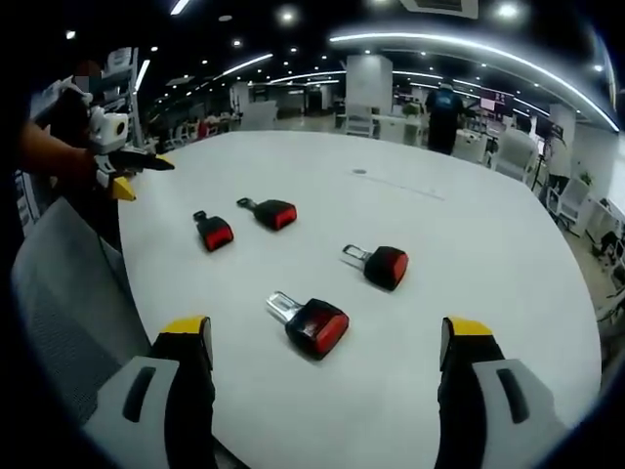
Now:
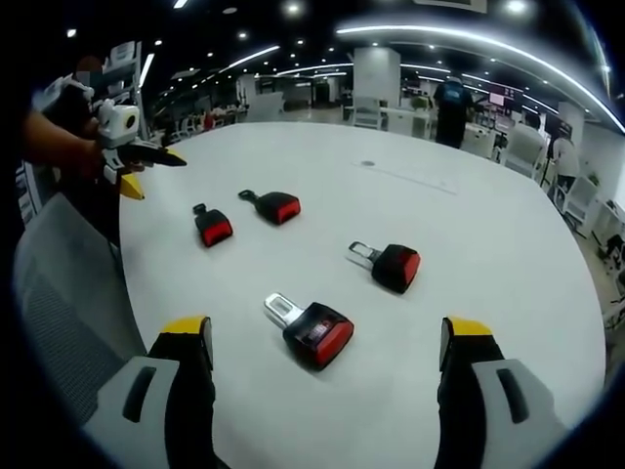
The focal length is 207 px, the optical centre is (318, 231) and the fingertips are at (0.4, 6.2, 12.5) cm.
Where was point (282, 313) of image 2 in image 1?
[283, 309]
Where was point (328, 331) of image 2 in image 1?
[326, 323]
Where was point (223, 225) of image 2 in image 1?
[224, 231]
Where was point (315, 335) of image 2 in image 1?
[314, 327]
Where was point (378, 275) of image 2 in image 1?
[369, 274]
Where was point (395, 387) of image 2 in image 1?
[391, 377]
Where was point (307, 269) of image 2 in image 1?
[304, 270]
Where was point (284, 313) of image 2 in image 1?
[285, 309]
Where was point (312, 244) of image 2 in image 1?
[309, 248]
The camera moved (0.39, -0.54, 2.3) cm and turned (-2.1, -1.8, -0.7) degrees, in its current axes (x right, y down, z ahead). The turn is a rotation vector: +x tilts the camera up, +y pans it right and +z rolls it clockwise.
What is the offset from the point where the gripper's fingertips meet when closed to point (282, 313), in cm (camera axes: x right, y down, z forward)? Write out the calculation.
Same point in image 1: (283, 309)
Lens distortion: too large to triangulate
Depth ≈ 21.1 cm
Right of the camera ≈ -3.9 cm
Down from the camera ≈ 8.9 cm
From the fingertips = (right, down, depth) - fingertips = (-3.9, 8.9, 21.1) - (0.4, 6.2, 12.5) = (-4.3, 2.7, 8.6) cm
Would closing now pinch that exact spot? no
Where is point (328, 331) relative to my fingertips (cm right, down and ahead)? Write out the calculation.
Same point in image 1: (326, 323)
Lens distortion: too large to triangulate
Depth ≈ 16.0 cm
Right of the camera ≈ 0.9 cm
Down from the camera ≈ 8.5 cm
From the fingertips = (right, down, depth) - fingertips = (0.9, 8.5, 16.0) - (0.4, 6.2, 12.5) = (0.5, 2.3, 3.5) cm
Would closing now pinch that exact spot? no
